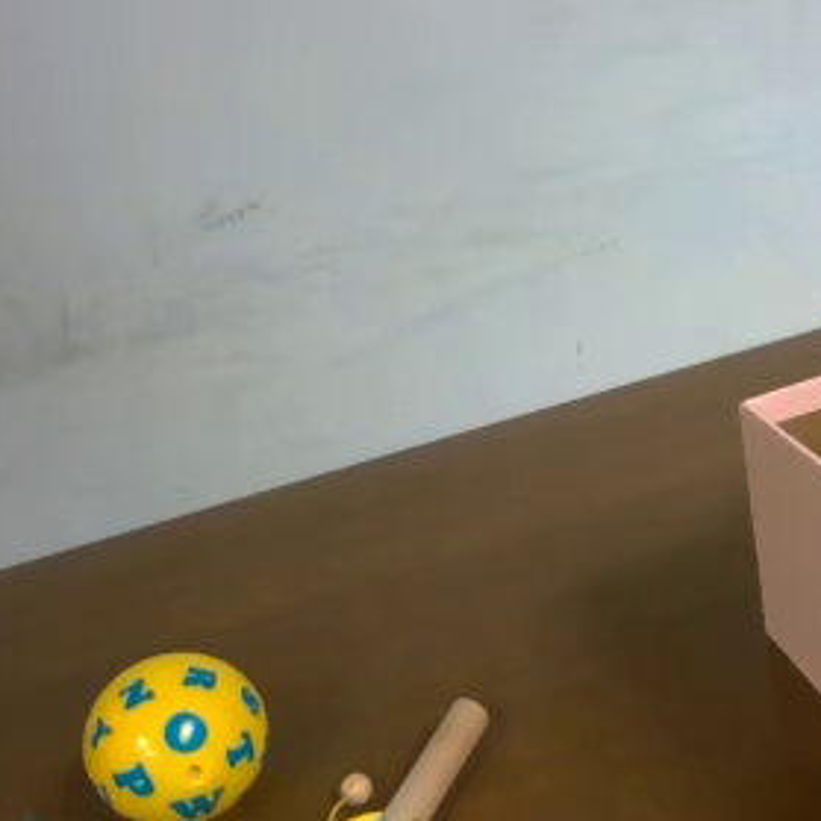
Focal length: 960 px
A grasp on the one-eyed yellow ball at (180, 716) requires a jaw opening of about 6.1 cm.
